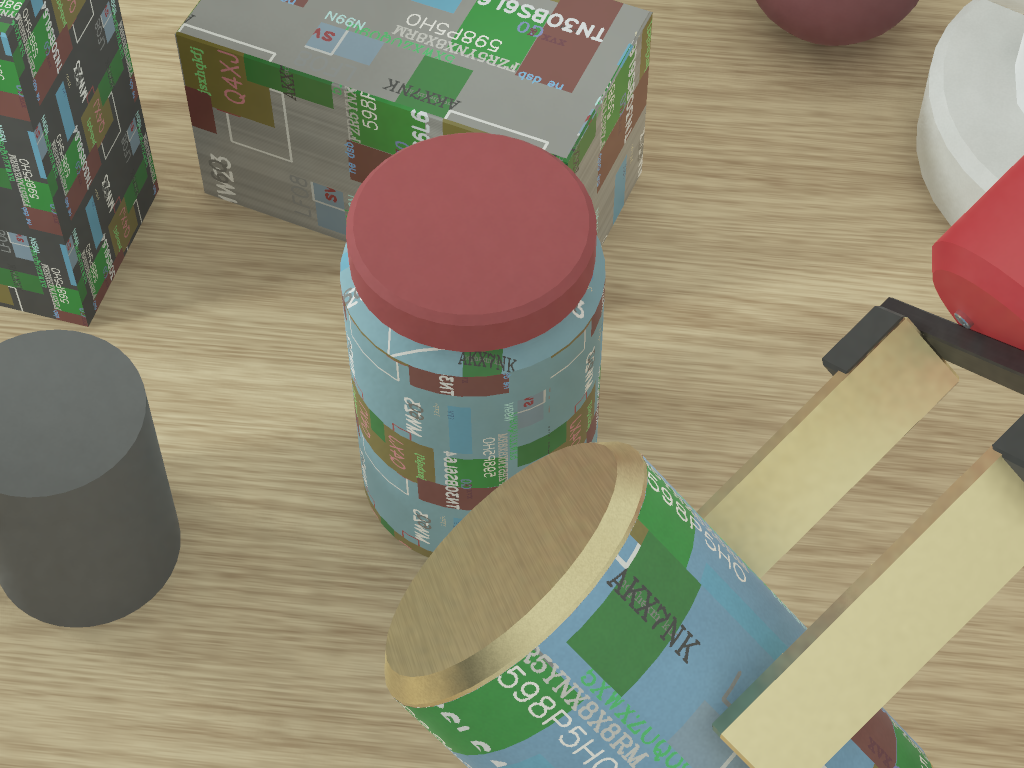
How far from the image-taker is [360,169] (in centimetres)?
66.0

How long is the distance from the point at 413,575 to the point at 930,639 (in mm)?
225

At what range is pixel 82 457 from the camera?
22.08 inches

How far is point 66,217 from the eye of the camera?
636 mm

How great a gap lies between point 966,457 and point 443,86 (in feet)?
0.645

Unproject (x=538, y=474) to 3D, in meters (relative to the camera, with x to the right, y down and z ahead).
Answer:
(0.006, 0.020, 0.466)

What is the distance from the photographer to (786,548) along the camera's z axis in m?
0.504

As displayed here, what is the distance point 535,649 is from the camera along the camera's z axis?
0.414 m

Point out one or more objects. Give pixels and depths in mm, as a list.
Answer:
- jar (468, 324): 525 mm
- cylinder (80, 482): 556 mm

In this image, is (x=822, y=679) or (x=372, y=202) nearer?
(x=822, y=679)

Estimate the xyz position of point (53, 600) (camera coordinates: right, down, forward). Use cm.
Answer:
(-13.1, 6.2, 59.9)

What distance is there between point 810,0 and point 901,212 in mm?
78

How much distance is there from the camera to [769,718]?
423 mm

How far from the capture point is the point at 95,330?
2.213ft

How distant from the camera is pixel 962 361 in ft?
1.607

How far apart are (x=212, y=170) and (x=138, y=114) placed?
0.109ft

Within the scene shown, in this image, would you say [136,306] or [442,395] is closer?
[442,395]

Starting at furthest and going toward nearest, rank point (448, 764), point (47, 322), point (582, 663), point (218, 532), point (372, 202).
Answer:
point (47, 322)
point (218, 532)
point (448, 764)
point (372, 202)
point (582, 663)
